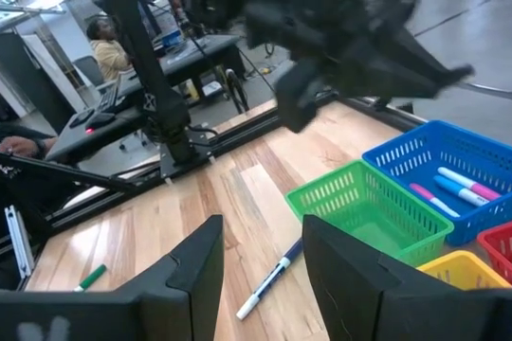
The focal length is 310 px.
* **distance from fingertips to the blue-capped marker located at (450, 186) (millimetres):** 359
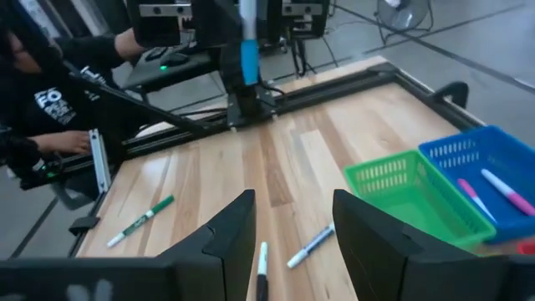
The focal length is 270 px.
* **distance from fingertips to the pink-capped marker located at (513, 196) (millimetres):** 384
